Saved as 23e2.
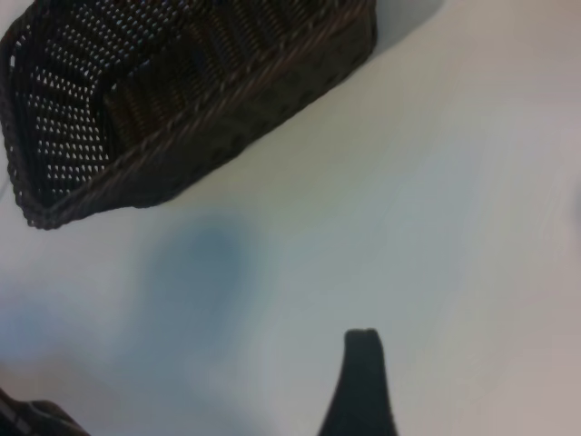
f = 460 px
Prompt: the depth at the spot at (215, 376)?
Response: ~0.361m

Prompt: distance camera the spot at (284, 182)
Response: ~0.391m

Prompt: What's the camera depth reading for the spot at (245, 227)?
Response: ~0.395m

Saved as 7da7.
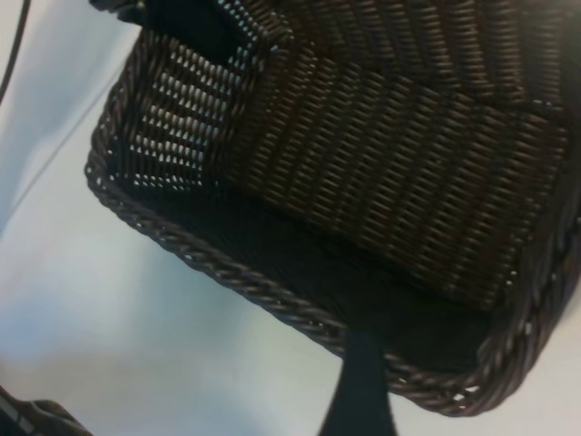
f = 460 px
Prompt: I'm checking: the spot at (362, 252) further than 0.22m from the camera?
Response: Yes

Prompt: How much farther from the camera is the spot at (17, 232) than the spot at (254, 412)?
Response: ~0.168m

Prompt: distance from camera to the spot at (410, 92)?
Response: ~0.324m

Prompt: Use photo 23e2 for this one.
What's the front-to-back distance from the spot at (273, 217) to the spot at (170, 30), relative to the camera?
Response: ~0.070m

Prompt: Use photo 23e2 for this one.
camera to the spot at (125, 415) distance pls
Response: ~0.383m

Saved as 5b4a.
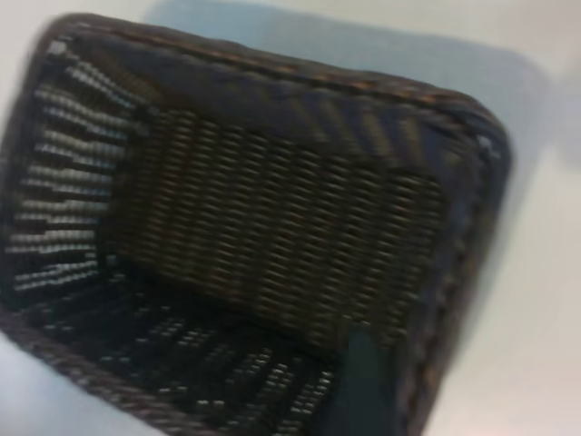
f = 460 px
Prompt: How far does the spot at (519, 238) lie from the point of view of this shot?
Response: ~0.286m

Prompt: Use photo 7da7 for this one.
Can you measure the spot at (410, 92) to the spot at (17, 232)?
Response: ~0.433m

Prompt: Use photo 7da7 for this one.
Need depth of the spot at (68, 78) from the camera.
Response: ~0.450m

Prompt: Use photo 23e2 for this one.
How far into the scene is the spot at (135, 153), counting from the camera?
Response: ~0.325m

